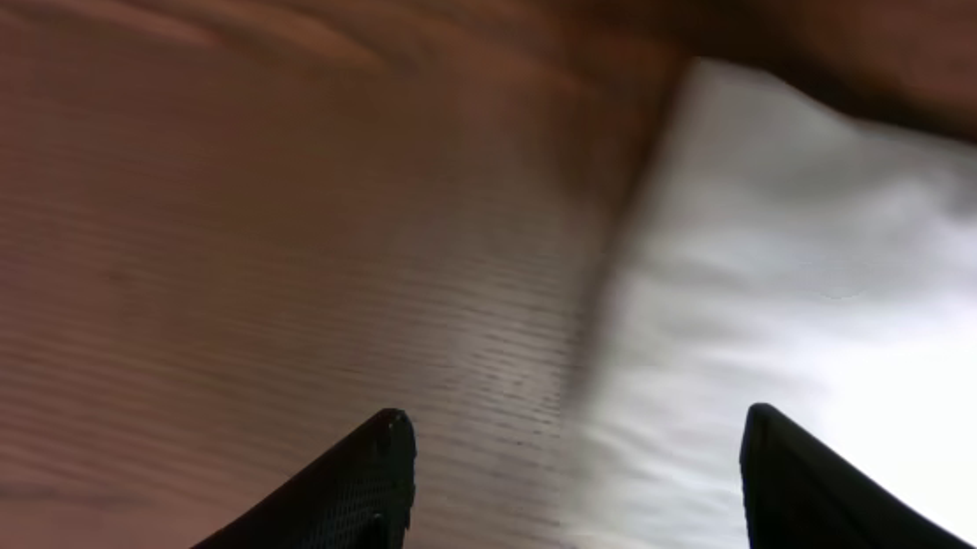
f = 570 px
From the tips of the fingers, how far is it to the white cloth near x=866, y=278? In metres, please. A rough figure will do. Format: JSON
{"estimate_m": 0.14}
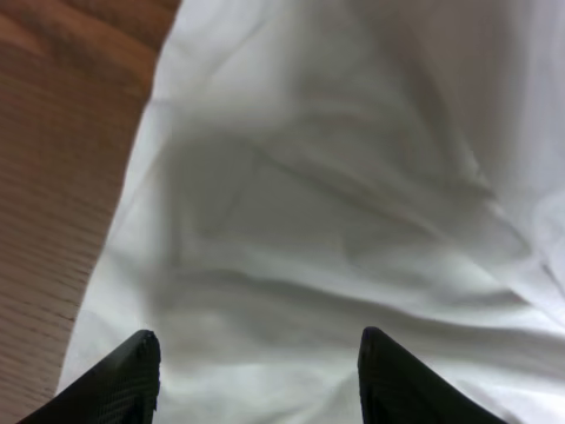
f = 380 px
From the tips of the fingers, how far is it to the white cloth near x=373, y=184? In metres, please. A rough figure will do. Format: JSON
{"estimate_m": 0.06}
